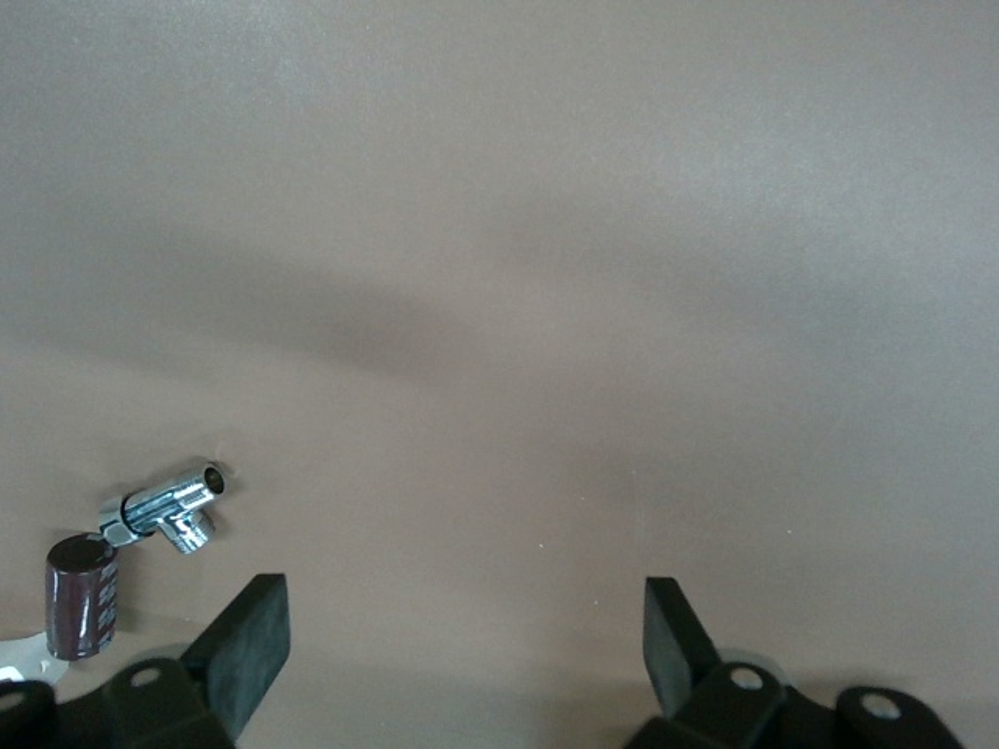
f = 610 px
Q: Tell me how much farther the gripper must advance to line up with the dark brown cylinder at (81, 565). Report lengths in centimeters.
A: 13.1 cm
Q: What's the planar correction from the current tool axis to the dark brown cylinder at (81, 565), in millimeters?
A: 201 mm to the left and 41 mm down
